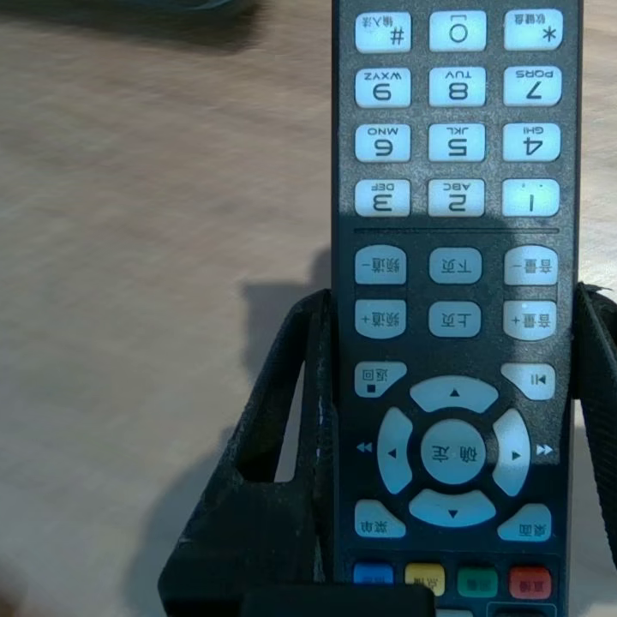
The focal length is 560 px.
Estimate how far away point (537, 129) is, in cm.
10.1
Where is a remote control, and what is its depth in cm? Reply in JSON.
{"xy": [458, 71], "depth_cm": 10.0}
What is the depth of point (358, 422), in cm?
10.7
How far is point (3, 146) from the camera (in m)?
0.165
